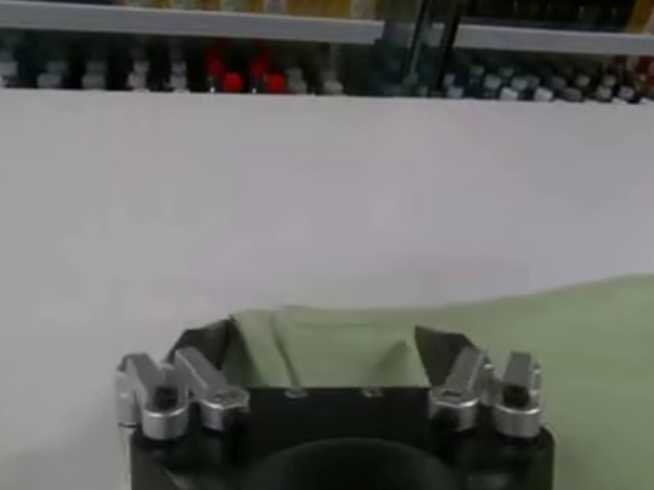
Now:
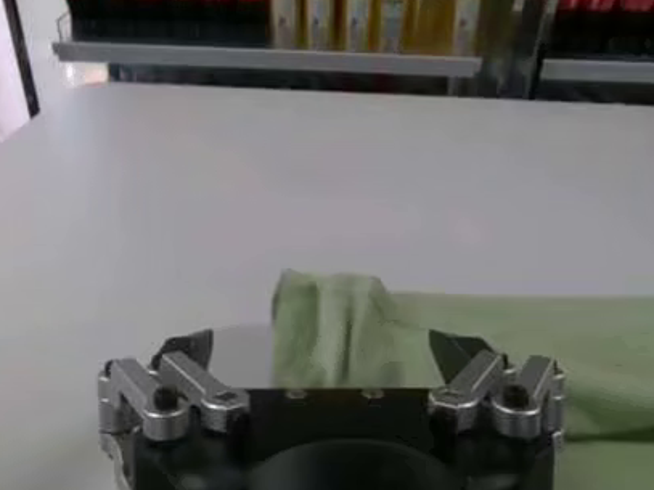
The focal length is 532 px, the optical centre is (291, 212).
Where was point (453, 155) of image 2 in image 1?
[471, 222]
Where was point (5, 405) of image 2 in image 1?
out of view
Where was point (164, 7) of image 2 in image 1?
out of view
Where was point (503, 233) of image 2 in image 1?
[639, 415]
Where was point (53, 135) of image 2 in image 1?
out of view
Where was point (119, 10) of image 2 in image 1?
out of view
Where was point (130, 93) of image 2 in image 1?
out of view
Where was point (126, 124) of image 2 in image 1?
out of view
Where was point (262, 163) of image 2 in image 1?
[175, 285]
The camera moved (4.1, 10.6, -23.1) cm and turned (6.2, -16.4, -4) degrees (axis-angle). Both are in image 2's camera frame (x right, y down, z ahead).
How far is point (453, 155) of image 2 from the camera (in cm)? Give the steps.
In image 1: (471, 222)
Lens distortion: small
With the camera's turn undone = (471, 222) rotated by (-6.2, 16.4, 4) degrees = (664, 307)
Shift in x = 664 - 453 = 211 px
Pixels from centre = 664 - 291 = 373 px
Depth = (focal length × move right - pixels from centre × move ahead) / shift = (532 × 4.1 - 373 × (-23.1)) / 211 = (2181.2 - (-8616.3)) / 211 = 10797.5 / 211 = 51.2 cm
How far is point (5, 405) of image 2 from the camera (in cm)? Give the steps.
In image 1: out of view, so can't triangulate
Depth by eye ≈ 25.5 cm
